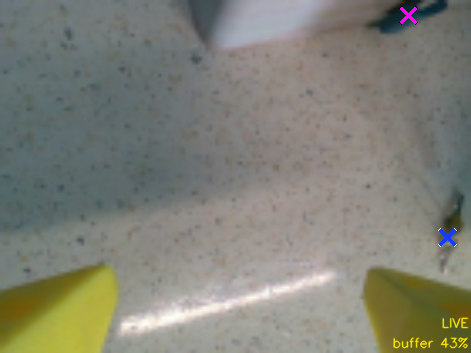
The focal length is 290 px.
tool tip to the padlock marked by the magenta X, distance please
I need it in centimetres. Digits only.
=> 17.0
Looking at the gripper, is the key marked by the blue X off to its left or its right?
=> right
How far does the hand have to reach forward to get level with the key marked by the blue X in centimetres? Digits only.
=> 10.4
